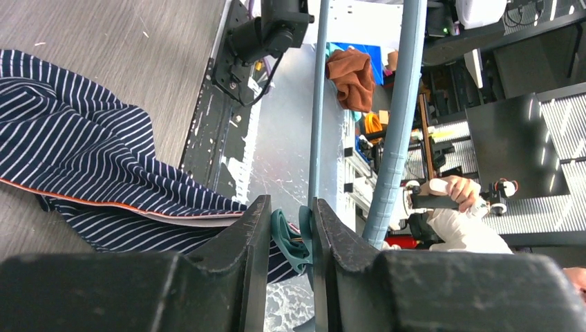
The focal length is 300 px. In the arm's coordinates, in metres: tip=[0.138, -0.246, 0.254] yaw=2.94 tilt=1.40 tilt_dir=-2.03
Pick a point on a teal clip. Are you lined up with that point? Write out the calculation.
Teal clip: at (289, 238)
Where the gripper would land if lowered vertically: (90, 239)
Error right in the picture ≈ -0.004 m
Error up in the picture ≈ -0.018 m
Picture right, in the arm's axes = (cos(yaw), sin(yaw)) = (cos(2.94), sin(2.94)) = (-0.980, 0.200)
Picture up, in the arm's axes = (-sin(yaw), cos(yaw)) = (-0.200, -0.980)
Move = error right × picture right + error up × picture up = -0.004 × (-0.980, 0.200) + (-0.018) × (-0.200, -0.980) = (0.008, 0.017) m
New position = tip + move = (0.138, -0.246) + (0.008, 0.017) = (0.146, -0.229) m
Distance to move = √(0.008² + 0.017²) = 0.019 m
Lined up (within 0.02 m)? 0.019 < 0.02, so yes
